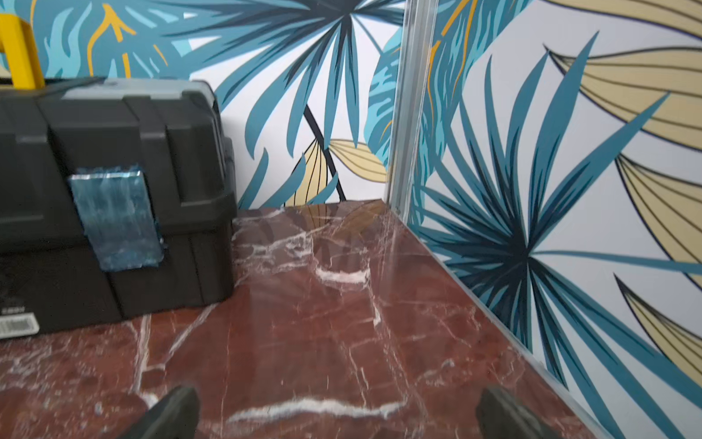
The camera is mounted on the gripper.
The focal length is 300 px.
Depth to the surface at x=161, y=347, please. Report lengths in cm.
about 25cm
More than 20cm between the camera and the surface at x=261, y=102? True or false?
true
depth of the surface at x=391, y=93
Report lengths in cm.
about 51cm
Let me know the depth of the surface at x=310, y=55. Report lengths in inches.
about 18in
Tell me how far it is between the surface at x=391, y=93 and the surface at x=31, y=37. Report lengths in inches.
about 17in
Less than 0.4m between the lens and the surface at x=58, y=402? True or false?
true
